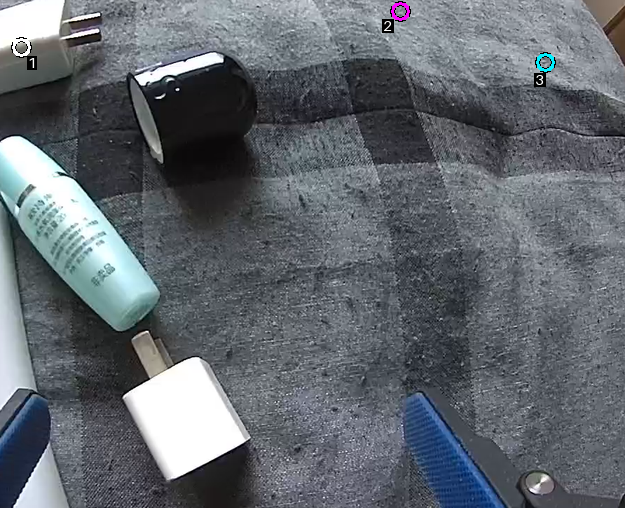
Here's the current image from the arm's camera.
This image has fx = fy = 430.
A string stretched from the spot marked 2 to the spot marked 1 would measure 7.5 inches.
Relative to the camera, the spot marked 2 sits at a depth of 8.2 inches.
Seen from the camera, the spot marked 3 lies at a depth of 8.7 inches.
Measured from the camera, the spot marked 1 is 5.4 inches away.
